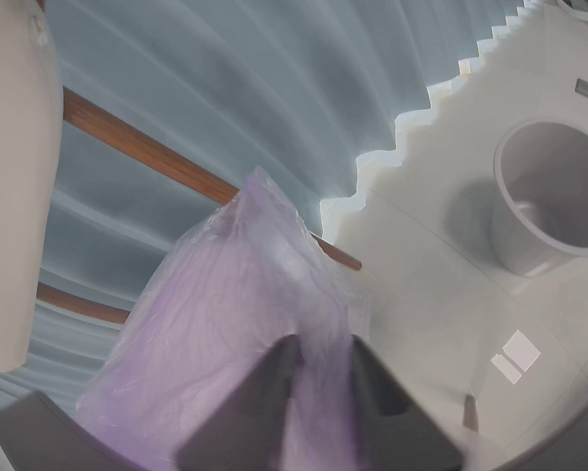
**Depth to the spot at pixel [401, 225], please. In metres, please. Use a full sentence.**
The distance from the camera to the spot at pixel [401, 225] is 0.502 metres.

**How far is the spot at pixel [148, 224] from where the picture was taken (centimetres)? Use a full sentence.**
From the viewpoint of this photo, the spot at pixel [148, 224] is 38.1 centimetres away.

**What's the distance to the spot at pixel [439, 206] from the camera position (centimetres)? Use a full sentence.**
In this image, the depth of the spot at pixel [439, 206] is roughly 45.0 centimetres.

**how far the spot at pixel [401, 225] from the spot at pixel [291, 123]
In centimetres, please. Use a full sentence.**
The actual distance between the spot at pixel [401, 225] and the spot at pixel [291, 123] is close to 37.5 centimetres.

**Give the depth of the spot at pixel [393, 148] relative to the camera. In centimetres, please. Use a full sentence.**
From the lens, the spot at pixel [393, 148] is about 55.4 centimetres away.

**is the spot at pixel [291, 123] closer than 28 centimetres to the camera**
no

